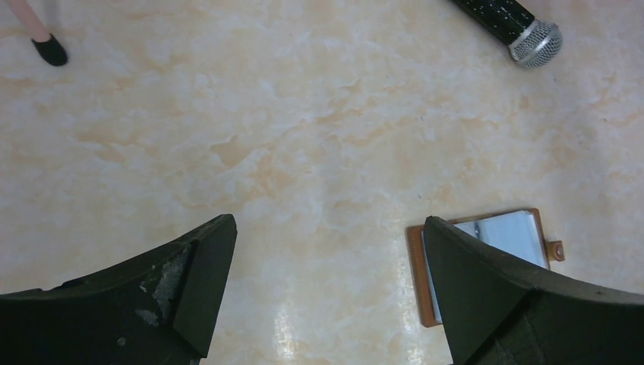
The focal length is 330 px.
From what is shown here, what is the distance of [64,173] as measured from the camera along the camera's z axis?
0.989ft

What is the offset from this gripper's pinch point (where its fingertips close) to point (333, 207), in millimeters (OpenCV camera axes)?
(7, 6, 191)

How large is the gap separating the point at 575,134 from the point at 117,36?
0.533 meters

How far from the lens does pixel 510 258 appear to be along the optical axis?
93 millimetres

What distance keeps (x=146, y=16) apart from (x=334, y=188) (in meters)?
0.263

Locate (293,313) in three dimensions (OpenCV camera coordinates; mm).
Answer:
(-33, 128, 319)

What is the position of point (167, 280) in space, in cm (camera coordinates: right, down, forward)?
(-4.3, 2.7, 8.8)

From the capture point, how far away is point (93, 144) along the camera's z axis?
309mm

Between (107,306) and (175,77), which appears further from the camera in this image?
(175,77)

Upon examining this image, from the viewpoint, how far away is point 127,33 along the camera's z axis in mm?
329

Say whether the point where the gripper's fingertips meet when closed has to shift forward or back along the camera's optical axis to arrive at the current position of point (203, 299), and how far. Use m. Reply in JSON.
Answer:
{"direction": "back", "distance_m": 0.036}

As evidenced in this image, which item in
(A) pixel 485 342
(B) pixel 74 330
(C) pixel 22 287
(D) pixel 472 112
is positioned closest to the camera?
(B) pixel 74 330

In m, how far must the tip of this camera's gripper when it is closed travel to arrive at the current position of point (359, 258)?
0.200

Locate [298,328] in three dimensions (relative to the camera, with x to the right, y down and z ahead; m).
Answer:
(-0.028, 0.142, 0.318)

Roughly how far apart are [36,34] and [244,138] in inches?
7.67

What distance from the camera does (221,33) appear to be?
0.345 meters

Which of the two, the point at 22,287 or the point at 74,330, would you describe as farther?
the point at 22,287

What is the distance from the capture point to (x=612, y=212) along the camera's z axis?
15.67 inches

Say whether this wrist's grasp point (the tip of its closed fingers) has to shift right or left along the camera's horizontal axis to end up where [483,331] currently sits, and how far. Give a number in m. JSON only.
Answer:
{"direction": "right", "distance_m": 0.044}

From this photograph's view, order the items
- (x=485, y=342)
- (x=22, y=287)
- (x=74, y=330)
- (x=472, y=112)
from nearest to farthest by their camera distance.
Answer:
(x=74, y=330)
(x=485, y=342)
(x=22, y=287)
(x=472, y=112)

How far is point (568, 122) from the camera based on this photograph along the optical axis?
405 mm

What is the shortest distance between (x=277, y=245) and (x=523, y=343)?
0.888 feet

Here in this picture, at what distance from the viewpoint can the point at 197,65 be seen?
0.337 metres

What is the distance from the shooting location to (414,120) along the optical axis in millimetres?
369

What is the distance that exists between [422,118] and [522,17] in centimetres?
15.9

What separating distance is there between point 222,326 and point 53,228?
0.177 m

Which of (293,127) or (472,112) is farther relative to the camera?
(472,112)
